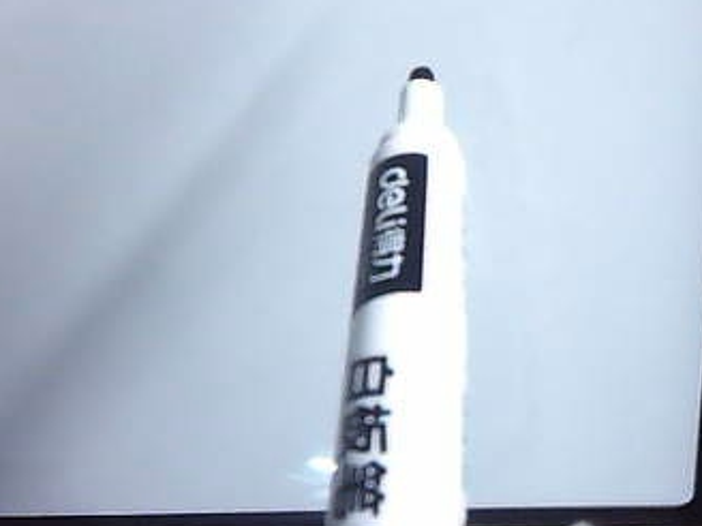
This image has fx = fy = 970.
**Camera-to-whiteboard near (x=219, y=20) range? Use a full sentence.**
The camera sees the whiteboard near (x=219, y=20) at a depth of 33.4 centimetres.

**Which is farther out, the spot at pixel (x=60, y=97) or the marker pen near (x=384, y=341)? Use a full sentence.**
Seen from the camera, of the spot at pixel (x=60, y=97) and the marker pen near (x=384, y=341) the further one is the spot at pixel (x=60, y=97).

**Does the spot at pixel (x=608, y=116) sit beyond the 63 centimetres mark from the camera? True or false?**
False

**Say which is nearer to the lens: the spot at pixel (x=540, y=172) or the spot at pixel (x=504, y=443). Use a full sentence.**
Between the spot at pixel (x=504, y=443) and the spot at pixel (x=540, y=172), the nearer to the camera turns out to be the spot at pixel (x=540, y=172).

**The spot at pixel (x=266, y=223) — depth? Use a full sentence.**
From where the picture was taken, the spot at pixel (x=266, y=223) is about 39.1 centimetres away.

